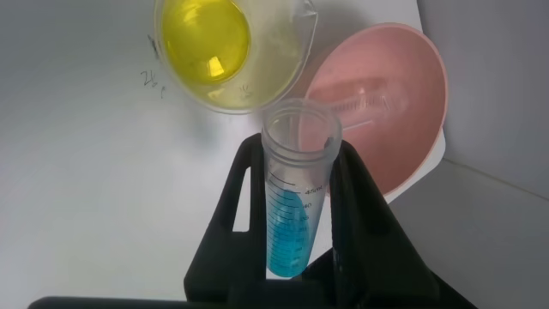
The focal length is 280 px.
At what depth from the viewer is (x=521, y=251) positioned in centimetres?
37.0

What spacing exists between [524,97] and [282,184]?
0.278 m

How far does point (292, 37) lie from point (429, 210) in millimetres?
425

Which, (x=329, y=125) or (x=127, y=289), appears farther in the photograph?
(x=127, y=289)

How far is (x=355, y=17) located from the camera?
268 mm

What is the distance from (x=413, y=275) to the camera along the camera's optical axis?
0.067 meters

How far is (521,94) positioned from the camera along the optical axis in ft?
0.843

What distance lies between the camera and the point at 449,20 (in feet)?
0.884

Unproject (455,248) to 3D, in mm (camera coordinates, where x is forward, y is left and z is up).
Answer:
(499, -332, -164)

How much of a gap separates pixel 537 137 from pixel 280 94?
255mm

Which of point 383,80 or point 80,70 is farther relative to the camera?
point 383,80

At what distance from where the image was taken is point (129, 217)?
255 millimetres

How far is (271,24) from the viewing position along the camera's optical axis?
24.2 centimetres

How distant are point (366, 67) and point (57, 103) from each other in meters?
0.263

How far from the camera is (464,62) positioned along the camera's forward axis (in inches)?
11.21

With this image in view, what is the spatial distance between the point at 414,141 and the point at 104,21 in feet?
0.936

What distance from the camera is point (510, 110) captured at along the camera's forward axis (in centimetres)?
27.4

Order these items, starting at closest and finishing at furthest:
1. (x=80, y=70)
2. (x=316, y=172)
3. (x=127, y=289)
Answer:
(x=316, y=172), (x=80, y=70), (x=127, y=289)

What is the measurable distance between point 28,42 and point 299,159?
0.210 m

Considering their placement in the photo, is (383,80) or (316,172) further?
(383,80)

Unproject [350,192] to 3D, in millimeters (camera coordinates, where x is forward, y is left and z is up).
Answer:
(92, -26, -12)

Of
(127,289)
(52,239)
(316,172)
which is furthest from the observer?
(127,289)

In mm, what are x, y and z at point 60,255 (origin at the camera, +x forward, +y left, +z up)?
(243, 187, -86)
